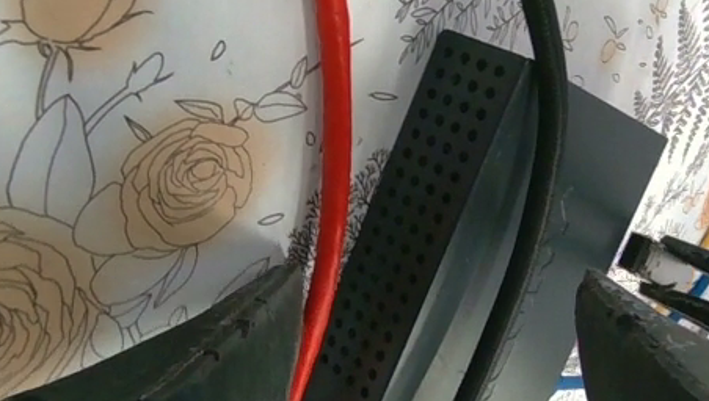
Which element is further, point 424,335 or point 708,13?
point 708,13

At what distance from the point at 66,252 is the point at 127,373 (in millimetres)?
37

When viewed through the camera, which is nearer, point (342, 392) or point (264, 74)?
point (264, 74)

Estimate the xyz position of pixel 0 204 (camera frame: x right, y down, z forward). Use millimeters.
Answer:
(-52, 1, 109)

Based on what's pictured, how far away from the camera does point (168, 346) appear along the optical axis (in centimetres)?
10.0

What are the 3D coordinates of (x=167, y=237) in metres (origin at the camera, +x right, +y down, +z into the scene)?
(-0.034, 0.007, 0.130)

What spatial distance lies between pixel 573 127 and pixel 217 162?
0.086m

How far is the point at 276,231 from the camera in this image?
5.82 inches

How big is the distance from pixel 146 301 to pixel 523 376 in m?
0.116

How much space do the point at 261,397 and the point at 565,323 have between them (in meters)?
0.123

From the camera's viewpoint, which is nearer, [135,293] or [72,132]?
[72,132]

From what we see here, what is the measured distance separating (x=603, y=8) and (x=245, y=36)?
0.126m

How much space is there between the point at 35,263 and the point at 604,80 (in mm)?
176

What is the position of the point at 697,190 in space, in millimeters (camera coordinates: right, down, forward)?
(179, -5, 332)

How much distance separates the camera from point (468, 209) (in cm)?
14.7

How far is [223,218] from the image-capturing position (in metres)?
0.137

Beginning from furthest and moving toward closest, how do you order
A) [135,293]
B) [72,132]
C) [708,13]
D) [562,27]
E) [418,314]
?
[708,13] > [562,27] > [418,314] > [135,293] > [72,132]

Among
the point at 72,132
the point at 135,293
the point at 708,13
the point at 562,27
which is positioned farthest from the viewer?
the point at 708,13

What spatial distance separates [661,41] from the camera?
234 mm

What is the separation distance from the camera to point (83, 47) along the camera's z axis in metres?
0.107

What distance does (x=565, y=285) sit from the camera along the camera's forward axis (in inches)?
7.73

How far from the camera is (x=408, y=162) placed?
0.156m

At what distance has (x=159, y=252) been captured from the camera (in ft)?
0.430
